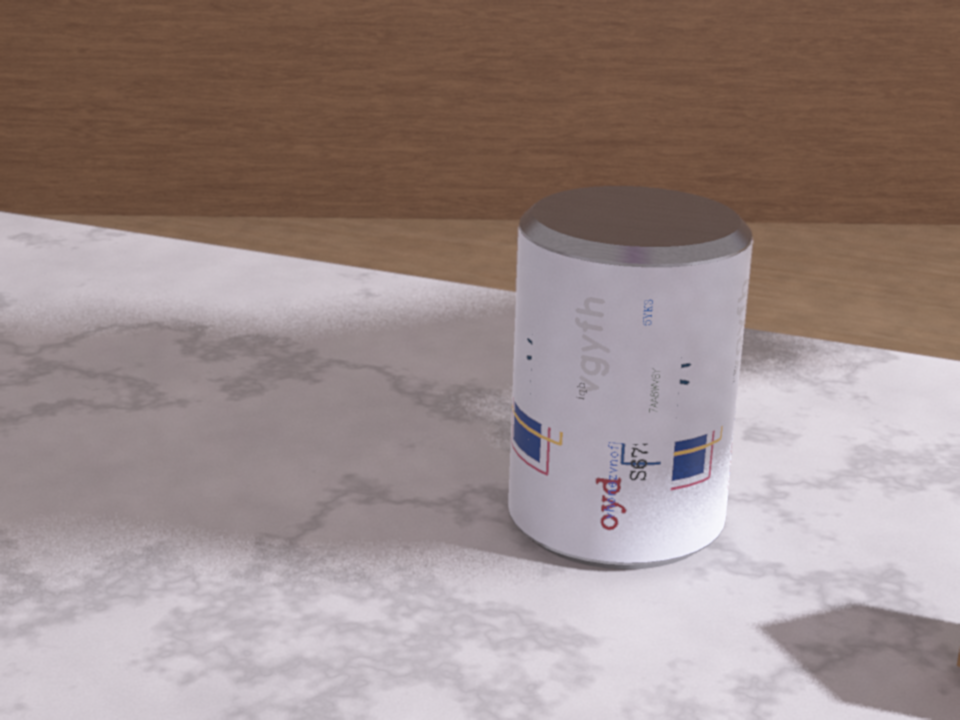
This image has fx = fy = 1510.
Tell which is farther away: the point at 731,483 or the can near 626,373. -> The point at 731,483
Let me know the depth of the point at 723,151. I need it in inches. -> 151.6 inches
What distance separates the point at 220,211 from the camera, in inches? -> 151.6 inches
